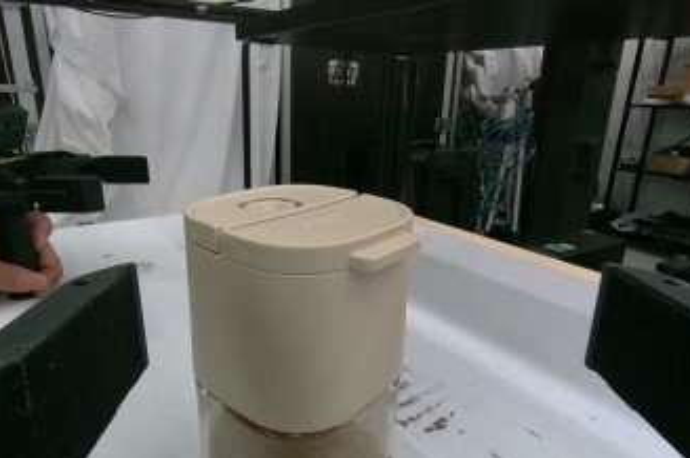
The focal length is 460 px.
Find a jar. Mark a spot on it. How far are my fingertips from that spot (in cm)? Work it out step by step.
Where the fingertips would meet: pixel (359, 277), depth ≈ 11.2 cm
Jar: pixel (299, 316), depth ≈ 11.0 cm
Forward = object depth - fingertip depth = 11.0 - 11.2 = -0.2 cm
Right of the fingertips ≈ -1.5 cm
Down from the fingertips ≈ 0.9 cm
Total distance = sqrt(forward^2 + right^2 + down^2) = sqrt((-0.2)^2 + (-1.5)^2 + 0.9^2) = 1.8 cm
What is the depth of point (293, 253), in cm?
10.4
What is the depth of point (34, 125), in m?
1.563
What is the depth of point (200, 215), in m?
0.124
